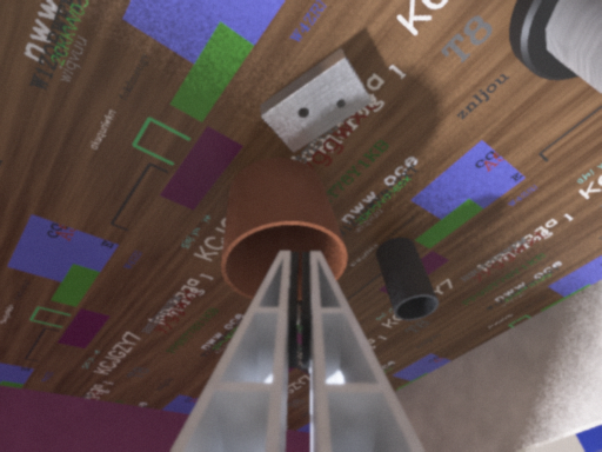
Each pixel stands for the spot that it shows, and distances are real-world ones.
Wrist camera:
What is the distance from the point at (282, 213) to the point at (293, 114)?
7 cm
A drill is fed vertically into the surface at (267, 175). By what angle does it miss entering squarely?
86°
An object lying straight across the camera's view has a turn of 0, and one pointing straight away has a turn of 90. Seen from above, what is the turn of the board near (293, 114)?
34°
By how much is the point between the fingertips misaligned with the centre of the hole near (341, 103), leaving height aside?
9 cm
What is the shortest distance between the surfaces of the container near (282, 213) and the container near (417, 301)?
9 cm
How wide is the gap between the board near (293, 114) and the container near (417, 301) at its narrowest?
16 cm
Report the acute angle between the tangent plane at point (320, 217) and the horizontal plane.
87°
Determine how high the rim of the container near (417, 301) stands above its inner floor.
7 cm
